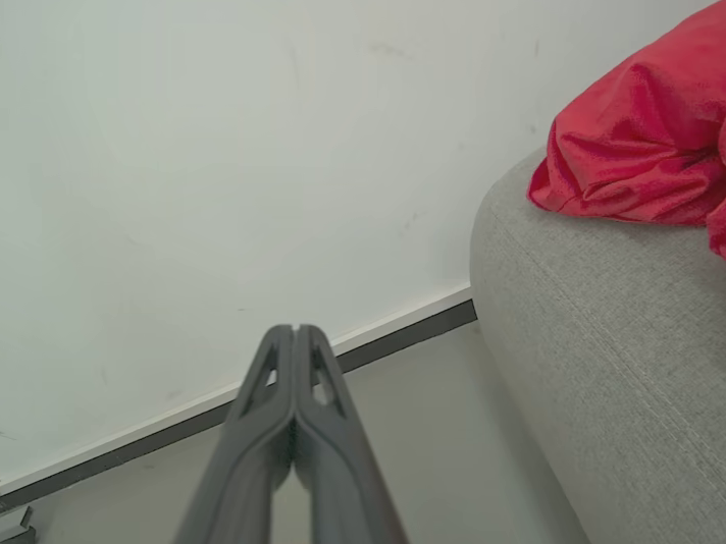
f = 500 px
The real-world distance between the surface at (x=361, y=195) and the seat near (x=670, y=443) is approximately 0.522 meters.
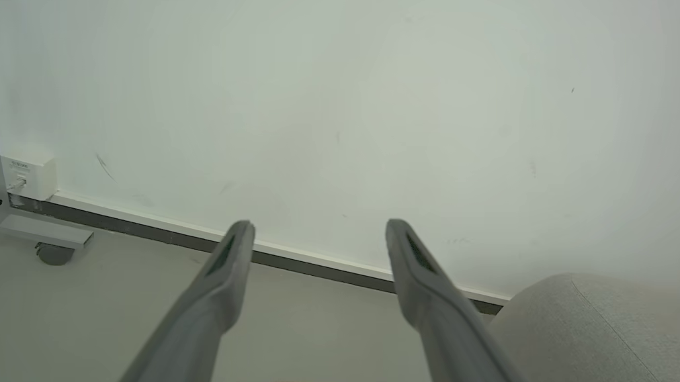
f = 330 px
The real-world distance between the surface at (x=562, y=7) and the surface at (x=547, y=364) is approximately 0.606 meters.
